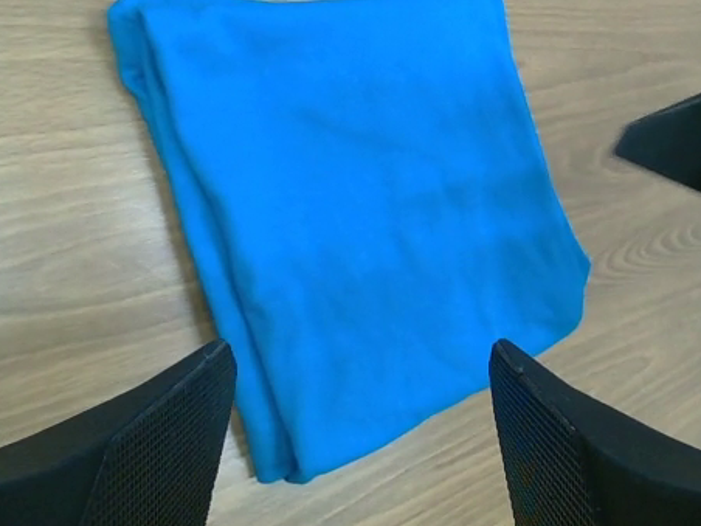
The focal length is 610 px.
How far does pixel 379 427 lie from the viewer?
0.883 feet

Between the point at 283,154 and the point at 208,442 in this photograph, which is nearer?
the point at 208,442

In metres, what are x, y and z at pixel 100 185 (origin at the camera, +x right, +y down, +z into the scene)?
(-0.098, -0.030, 0.243)

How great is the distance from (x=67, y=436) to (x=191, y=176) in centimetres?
17.0

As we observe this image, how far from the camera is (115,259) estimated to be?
244mm

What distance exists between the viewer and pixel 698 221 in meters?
0.459

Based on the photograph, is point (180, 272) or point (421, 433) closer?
point (180, 272)

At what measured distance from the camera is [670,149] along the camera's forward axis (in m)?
0.230

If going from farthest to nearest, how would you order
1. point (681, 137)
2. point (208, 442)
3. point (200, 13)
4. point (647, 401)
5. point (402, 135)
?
point (647, 401) → point (402, 135) → point (200, 13) → point (681, 137) → point (208, 442)

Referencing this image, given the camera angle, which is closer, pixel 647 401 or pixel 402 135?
pixel 402 135

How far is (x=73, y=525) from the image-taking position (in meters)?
0.075

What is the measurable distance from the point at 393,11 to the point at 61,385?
0.229 metres

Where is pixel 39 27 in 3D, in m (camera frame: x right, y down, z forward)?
(-0.117, -0.089, 0.235)

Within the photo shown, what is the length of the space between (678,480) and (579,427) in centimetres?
2.5

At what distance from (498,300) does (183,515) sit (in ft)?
0.745

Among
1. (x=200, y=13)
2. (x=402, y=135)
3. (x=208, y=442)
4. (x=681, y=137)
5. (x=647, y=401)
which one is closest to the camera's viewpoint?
(x=208, y=442)

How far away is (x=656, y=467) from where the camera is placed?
0.228 ft

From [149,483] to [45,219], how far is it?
0.166 m

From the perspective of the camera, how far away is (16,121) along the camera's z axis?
0.230 metres

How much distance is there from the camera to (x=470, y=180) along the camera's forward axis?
32.4cm

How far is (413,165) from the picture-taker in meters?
0.306

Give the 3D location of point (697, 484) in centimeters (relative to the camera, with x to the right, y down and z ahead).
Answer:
(3.6, 2.3, 6.1)

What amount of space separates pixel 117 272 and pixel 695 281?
414 mm
